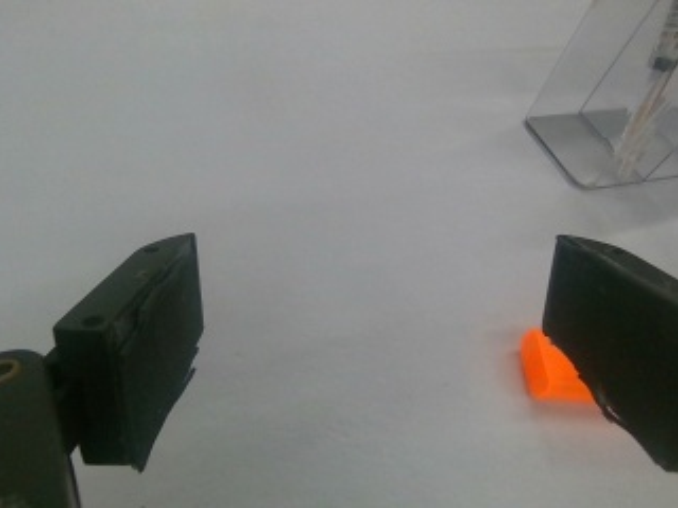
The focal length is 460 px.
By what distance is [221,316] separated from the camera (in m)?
0.164

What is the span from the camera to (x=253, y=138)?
0.725ft

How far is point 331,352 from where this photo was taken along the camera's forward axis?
16.4 cm

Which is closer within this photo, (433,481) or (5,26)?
(433,481)

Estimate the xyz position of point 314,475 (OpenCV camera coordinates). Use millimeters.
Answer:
(-7, 67, 139)

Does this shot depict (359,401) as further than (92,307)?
Yes

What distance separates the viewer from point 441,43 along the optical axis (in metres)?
0.305

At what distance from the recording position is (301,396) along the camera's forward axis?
0.152 meters

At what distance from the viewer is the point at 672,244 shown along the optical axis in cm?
22.7

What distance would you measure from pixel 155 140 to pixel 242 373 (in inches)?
4.73

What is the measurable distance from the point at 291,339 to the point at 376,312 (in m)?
0.035

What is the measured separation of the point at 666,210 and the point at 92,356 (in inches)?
10.76

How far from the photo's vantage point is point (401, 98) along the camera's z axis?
260 mm

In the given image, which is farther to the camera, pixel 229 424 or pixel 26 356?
pixel 229 424

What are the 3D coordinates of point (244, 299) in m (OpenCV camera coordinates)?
(-0.035, 0.017, 0.170)

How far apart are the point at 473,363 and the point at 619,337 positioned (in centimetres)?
9.3

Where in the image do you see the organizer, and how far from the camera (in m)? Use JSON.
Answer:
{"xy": [651, 96], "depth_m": 0.210}

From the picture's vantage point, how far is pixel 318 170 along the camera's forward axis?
0.709 ft
